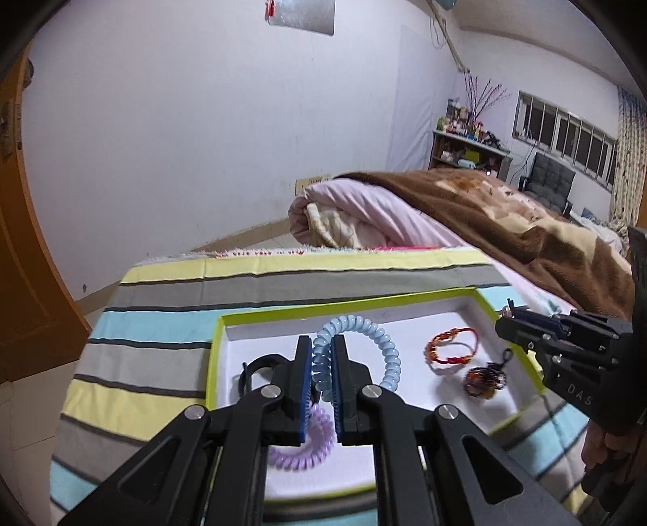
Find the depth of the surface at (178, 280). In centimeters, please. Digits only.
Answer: 28
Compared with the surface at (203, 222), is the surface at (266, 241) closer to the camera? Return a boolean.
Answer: false
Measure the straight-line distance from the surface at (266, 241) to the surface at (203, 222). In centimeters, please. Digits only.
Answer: 38
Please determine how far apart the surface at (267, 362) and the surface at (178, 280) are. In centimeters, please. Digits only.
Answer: 18
